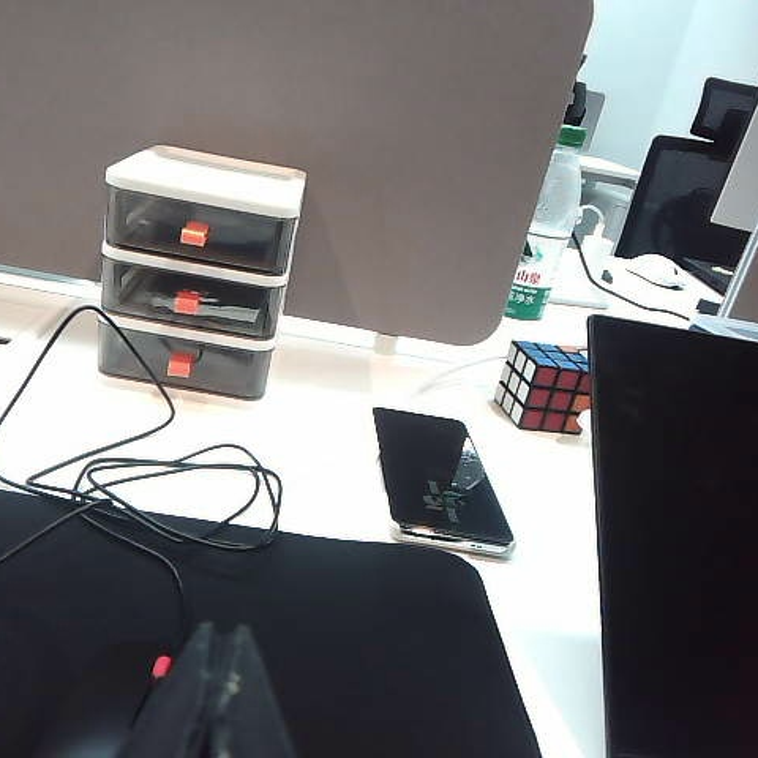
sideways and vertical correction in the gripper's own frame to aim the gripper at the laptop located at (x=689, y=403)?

right 18.0cm, down 9.5cm

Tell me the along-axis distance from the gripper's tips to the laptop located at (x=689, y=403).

20.7cm

